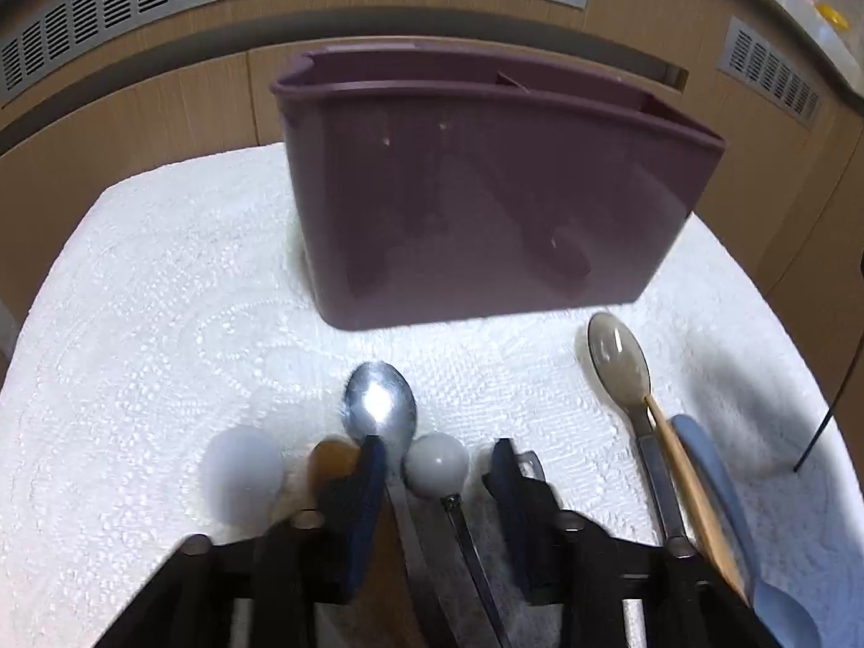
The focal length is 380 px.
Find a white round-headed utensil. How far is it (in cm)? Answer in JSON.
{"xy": [437, 466], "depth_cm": 11.6}
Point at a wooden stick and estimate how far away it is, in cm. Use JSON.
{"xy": [687, 485], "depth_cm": 12.7}
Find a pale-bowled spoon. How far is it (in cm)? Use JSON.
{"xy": [619, 363], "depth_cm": 15.3}
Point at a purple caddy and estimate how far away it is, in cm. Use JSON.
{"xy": [485, 204], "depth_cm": 12.7}
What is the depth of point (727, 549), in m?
0.110
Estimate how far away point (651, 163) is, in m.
0.120
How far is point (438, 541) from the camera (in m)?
0.116
